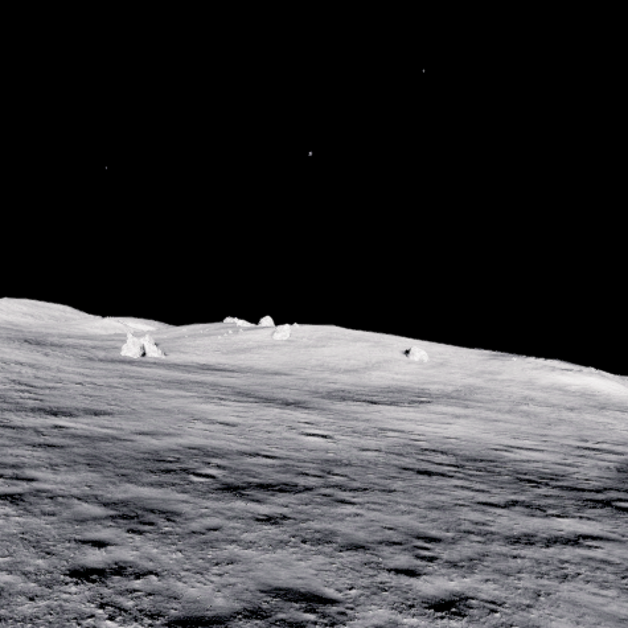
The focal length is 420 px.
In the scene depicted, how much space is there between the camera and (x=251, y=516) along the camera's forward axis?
9852 millimetres

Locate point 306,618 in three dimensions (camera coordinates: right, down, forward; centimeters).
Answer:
(-15, 452, 634)

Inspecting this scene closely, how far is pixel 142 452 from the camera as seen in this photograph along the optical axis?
45.7ft

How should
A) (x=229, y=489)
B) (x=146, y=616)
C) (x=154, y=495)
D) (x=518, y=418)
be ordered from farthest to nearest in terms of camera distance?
(x=518, y=418) → (x=229, y=489) → (x=154, y=495) → (x=146, y=616)

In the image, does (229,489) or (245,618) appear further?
(229,489)

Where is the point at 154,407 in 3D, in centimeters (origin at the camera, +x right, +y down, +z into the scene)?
(-896, 532, 2289)

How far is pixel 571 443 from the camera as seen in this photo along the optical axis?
2793 cm

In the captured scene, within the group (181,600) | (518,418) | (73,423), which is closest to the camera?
(181,600)

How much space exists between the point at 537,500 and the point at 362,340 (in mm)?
66011

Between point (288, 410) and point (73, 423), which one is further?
point (288, 410)

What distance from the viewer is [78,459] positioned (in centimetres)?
1232

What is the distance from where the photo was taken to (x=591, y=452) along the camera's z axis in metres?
25.5

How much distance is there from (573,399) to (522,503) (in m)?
47.6

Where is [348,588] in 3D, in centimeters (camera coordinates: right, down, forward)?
(54, 469, 732)

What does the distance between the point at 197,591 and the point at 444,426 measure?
2431 centimetres

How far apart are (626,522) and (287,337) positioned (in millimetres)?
66101

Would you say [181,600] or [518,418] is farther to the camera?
[518,418]

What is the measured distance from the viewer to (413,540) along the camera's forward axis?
978cm

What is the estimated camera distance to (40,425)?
15982 millimetres

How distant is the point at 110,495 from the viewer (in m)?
9.93

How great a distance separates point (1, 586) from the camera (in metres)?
5.94

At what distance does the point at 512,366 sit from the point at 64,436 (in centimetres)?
6909

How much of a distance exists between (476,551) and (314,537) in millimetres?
3568
